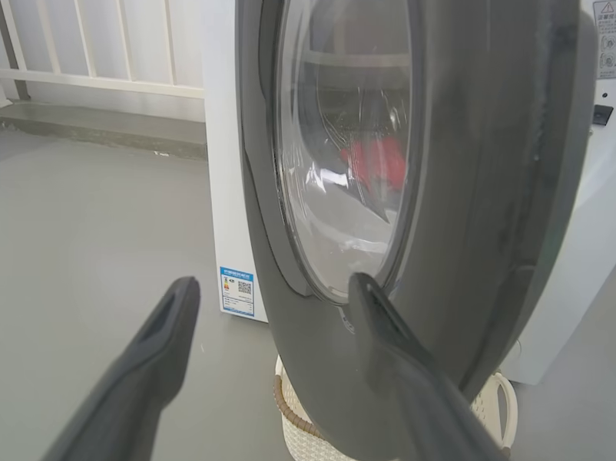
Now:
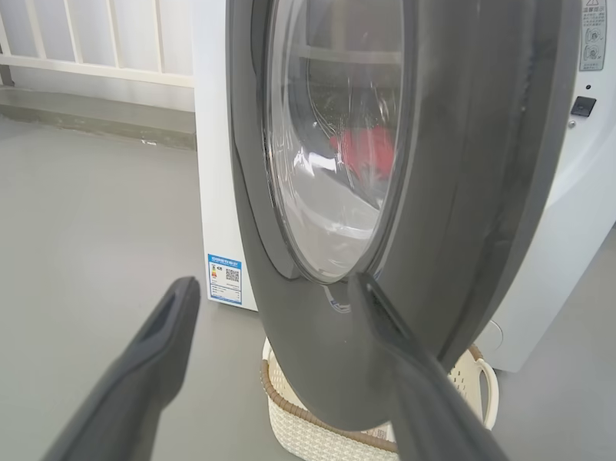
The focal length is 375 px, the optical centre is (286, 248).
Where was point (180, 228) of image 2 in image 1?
[193, 239]
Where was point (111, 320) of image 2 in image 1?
[125, 332]
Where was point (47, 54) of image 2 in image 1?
[61, 68]
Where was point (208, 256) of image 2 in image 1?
[220, 269]
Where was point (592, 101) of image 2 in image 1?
[609, 109]
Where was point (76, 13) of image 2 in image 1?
[89, 28]
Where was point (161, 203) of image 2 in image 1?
[174, 214]
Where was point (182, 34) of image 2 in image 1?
[192, 46]
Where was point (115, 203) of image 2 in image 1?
[128, 215]
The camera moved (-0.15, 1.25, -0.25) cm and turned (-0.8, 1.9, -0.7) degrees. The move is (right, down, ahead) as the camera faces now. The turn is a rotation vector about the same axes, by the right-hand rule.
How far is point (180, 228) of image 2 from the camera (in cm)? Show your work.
In image 1: (193, 239)
Lens distortion: small
Without the rotation = (193, 239) rotated by (0.8, -1.9, 0.7) degrees = (180, 232)
Shift in y = 232 - 228 = 4 px, too small to triangulate
Estimated depth ≈ 101.7 cm
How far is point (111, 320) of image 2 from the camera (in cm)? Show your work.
In image 1: (125, 332)
Lens distortion: small
Without the rotation = (125, 332) rotated by (0.8, -1.9, 0.7) degrees = (110, 326)
Shift in y = 326 - 320 = 6 px, too small to triangulate
Estimated depth ≈ 74.0 cm
